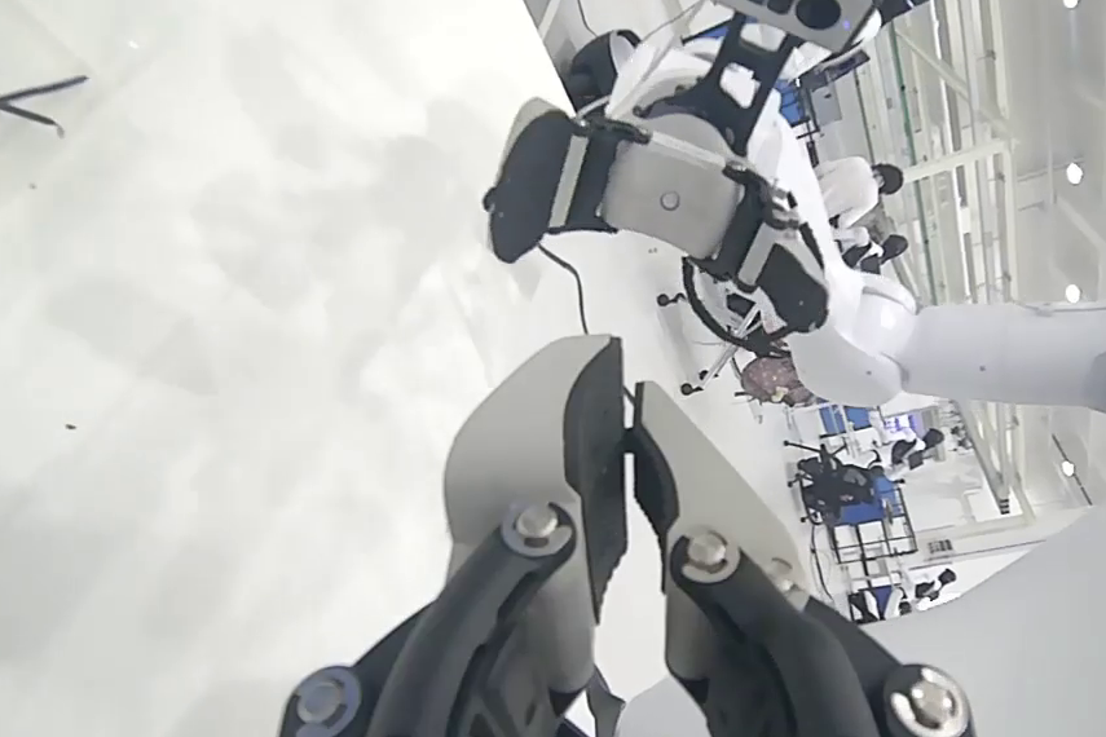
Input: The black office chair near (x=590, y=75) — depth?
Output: approx. 94.9 in
